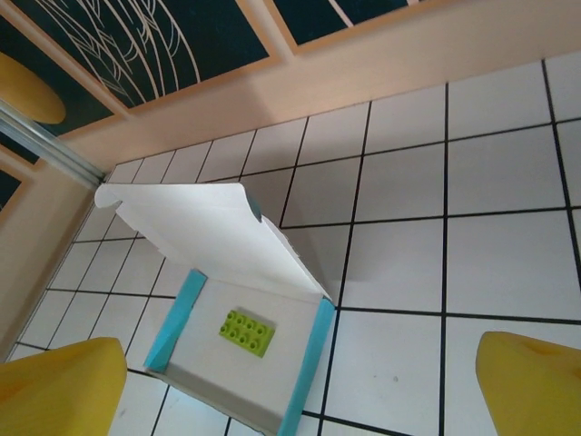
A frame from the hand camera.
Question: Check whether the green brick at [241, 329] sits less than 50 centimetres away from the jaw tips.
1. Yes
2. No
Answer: 1.

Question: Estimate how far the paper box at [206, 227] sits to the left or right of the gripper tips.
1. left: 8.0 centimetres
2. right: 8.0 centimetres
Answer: 1.

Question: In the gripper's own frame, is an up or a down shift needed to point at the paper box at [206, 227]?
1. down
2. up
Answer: 1.

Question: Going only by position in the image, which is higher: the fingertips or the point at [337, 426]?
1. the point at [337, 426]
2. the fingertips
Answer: 2.

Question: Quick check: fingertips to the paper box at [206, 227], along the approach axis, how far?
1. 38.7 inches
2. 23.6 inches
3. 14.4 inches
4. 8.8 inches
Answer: 4.

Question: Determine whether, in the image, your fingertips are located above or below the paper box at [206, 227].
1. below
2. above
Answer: 1.

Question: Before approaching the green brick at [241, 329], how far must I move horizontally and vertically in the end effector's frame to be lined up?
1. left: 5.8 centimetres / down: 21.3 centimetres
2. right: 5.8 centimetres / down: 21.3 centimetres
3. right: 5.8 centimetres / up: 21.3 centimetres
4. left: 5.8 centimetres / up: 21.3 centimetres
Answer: 1.

